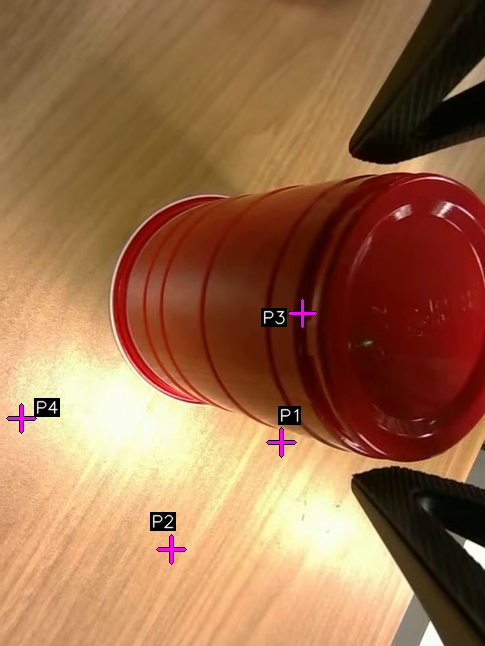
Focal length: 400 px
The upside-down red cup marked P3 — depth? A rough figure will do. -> 76mm
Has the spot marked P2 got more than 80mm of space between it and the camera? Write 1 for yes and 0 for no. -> 1
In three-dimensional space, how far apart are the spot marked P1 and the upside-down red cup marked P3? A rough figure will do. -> 145mm
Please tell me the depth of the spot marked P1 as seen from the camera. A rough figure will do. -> 205mm
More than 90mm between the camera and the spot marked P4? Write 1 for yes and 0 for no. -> 1
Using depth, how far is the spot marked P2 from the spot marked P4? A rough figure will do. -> 92mm
